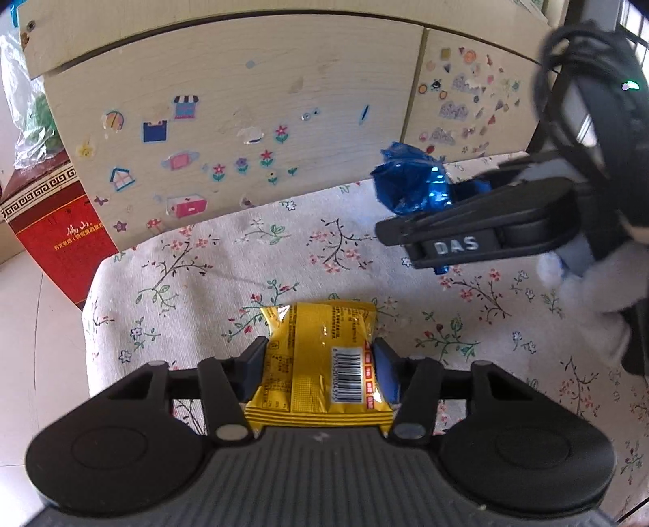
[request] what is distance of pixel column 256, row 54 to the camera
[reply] around 14.8 cm
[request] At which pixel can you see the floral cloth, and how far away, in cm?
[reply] column 227, row 279, 19.4 cm
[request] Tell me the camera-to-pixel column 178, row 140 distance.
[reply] around 17.2 cm
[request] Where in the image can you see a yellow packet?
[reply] column 316, row 356
